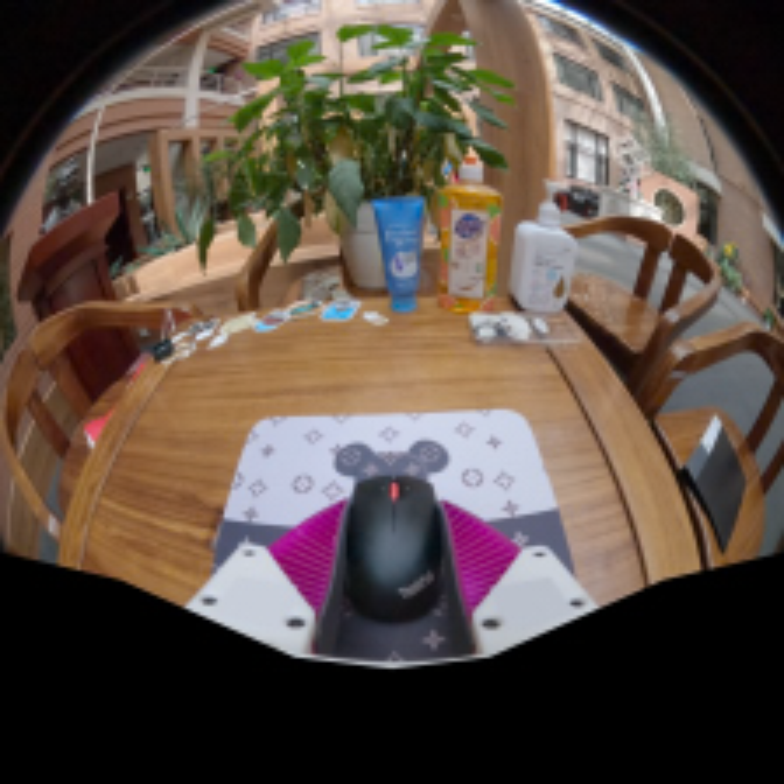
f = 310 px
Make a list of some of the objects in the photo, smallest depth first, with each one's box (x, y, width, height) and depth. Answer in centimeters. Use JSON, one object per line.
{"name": "white patterned mouse pad", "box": [214, 410, 360, 157], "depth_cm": 23.0}
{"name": "yellow liquid bottle", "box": [438, 164, 66, 151], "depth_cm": 31.4}
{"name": "blue squeeze tube", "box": [371, 196, 53, 116], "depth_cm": 34.6}
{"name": "white pump bottle", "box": [511, 203, 67, 112], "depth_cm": 34.9}
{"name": "clear plastic bag", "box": [469, 312, 112, 34], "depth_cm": 36.3}
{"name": "small sticker", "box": [220, 312, 36, 24], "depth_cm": 43.8}
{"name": "small sticker", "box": [322, 301, 38, 21], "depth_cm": 44.1}
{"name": "small sticker", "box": [287, 301, 35, 17], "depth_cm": 45.1}
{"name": "wooden chair", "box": [564, 217, 157, 179], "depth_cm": 65.9}

